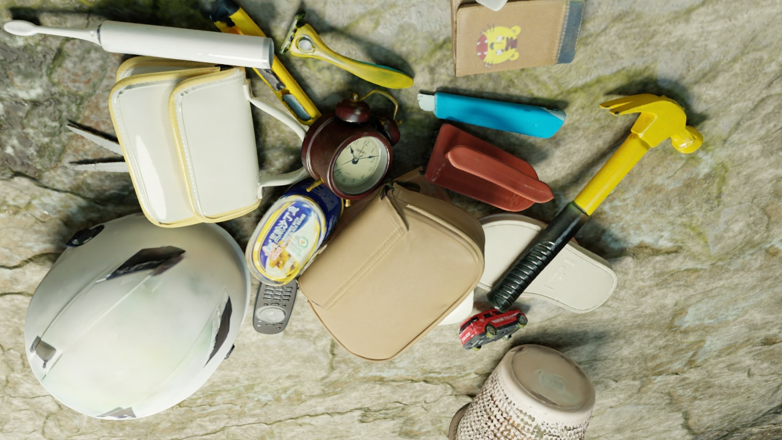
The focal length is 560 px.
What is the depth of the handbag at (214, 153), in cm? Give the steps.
Opposite edges: (116, 134), (304, 134)
True span across the view ≈ 18.2 cm
Span in the image = 304 - 116 = 188 px
Depth = focal length × true span / span in the image = 560 × 18.2 / 188 = 54.2 cm
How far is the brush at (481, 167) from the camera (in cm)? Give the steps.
Opposite edges: (432, 150), (553, 198)
True span across the view ≈ 14.0 cm
Span in the image = √((553 - 432)² + (198 - 150)²) = 130 px
Depth = focal length × true span / span in the image = 560 × 14.0 / 130 = 60.3 cm
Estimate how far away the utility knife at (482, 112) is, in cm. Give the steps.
Opposite edges: (418, 100), (561, 126)
True span across the view ≈ 15.3 cm
Span in the image = √((561 - 418)² + (126 - 100)²) = 145 px
Depth = focal length × true span / span in the image = 560 × 15.3 / 145 = 59.1 cm
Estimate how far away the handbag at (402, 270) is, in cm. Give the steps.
Opposite edges: (463, 209), (334, 338)
True span across the view ≈ 20.0 cm
Span in the image = √((463 - 334)² + (338 - 209)²) = 182 px
Depth = focal length × true span / span in the image = 560 × 20.0 / 182 = 61.5 cm
